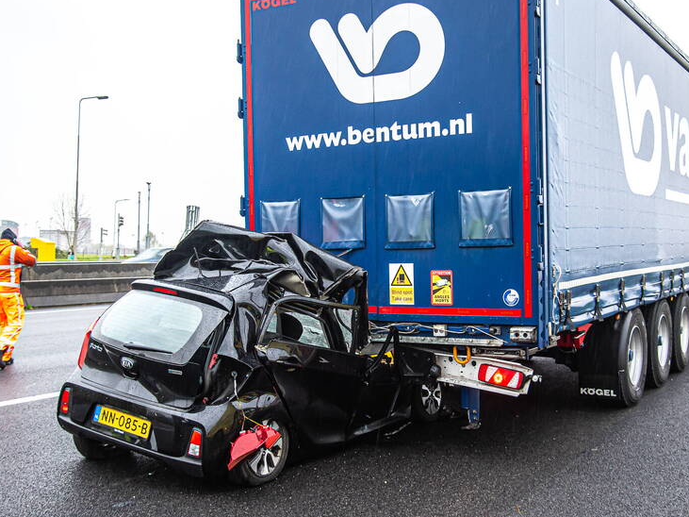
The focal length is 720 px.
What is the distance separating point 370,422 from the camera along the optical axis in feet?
18.8

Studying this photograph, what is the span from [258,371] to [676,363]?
6283mm

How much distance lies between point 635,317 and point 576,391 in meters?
1.25

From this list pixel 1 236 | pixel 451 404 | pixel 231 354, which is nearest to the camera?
pixel 231 354

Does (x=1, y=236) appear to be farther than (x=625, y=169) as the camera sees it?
Yes

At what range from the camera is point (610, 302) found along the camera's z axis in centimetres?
649

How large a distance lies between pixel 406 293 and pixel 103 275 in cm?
1970

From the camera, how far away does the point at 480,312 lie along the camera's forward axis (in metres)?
5.46

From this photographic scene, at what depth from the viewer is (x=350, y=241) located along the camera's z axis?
6.04m

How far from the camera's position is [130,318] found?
16.4 feet

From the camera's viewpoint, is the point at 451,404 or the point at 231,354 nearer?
the point at 231,354

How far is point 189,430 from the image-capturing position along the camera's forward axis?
14.4 ft

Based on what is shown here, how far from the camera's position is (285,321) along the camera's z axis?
4994 millimetres

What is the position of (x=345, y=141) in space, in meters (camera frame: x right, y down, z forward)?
(0.01, -0.98, 6.09)

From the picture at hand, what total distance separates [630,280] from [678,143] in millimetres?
2836

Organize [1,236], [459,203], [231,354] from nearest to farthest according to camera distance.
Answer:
[231,354], [459,203], [1,236]

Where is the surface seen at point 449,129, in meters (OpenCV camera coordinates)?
(0.82, -1.00, 5.60)

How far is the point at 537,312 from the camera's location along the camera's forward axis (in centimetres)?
524

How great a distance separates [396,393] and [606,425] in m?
2.01

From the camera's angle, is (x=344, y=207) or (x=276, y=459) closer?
(x=276, y=459)

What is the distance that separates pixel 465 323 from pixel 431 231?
30.2 inches

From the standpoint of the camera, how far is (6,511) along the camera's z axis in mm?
4322

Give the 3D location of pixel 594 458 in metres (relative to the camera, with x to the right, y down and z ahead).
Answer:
(1.88, 1.51, 5.33)
